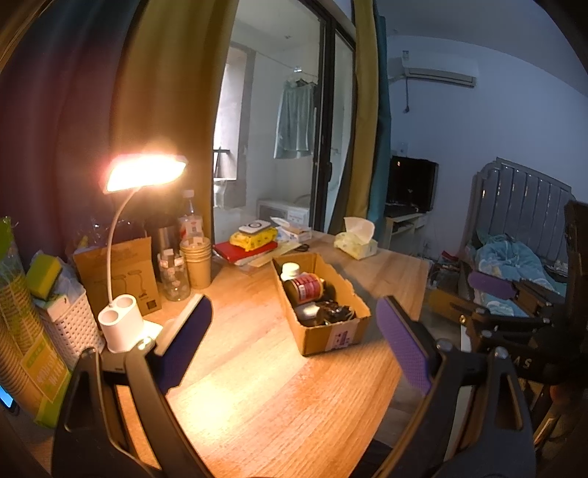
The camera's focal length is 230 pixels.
Could you tell me how far apart the point at x=174, y=399 and the point at x=189, y=218 really are (centimeters)?
=> About 40.7 cm.
What depth does the camera see the point at x=334, y=46 at (centimeters)?
=> About 107.1 cm.
How far is the point at x=189, y=218 from me, looking through this camera (centimeters)?
=> About 51.2 cm.
